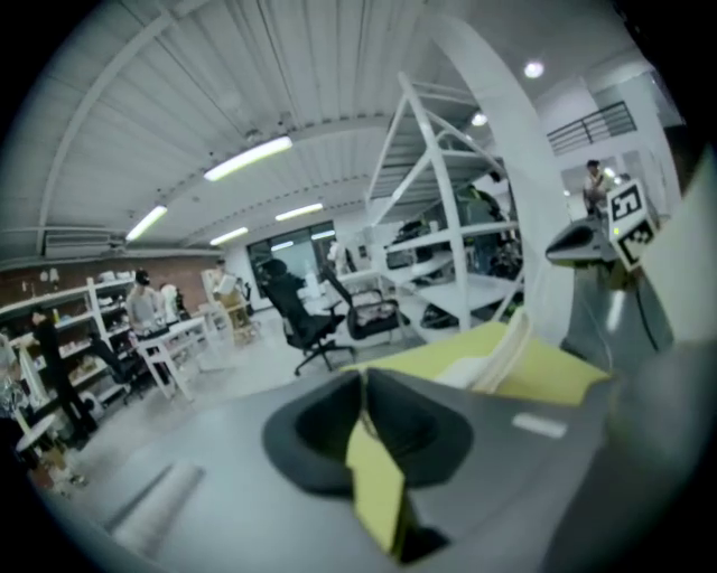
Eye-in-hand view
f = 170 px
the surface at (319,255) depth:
485.7 centimetres
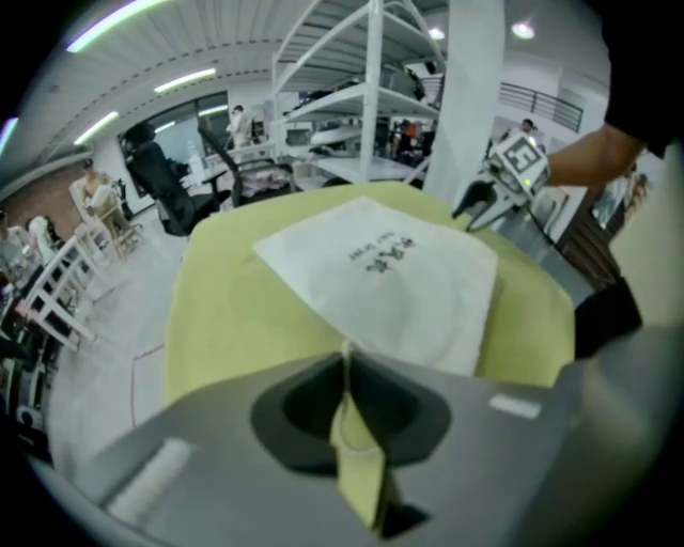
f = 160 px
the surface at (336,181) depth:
137.9 centimetres
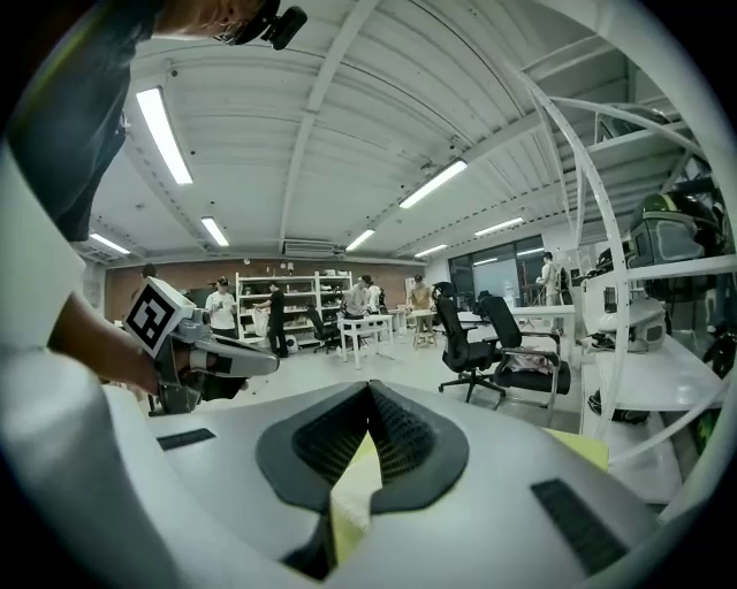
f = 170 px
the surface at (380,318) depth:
285.8 centimetres
